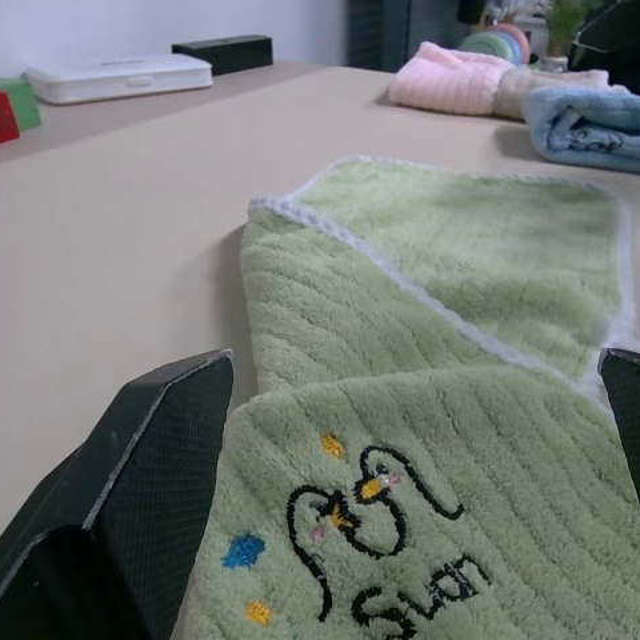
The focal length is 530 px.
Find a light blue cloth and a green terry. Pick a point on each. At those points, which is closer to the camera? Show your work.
Light blue cloth: at (614, 130), depth ≈ 45.8 cm
Green terry: at (424, 479), depth ≈ 14.9 cm
Comparison: 14.9 < 45.8
Answer: green terry
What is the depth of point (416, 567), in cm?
13.1
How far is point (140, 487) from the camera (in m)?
0.064
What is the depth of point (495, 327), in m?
0.234
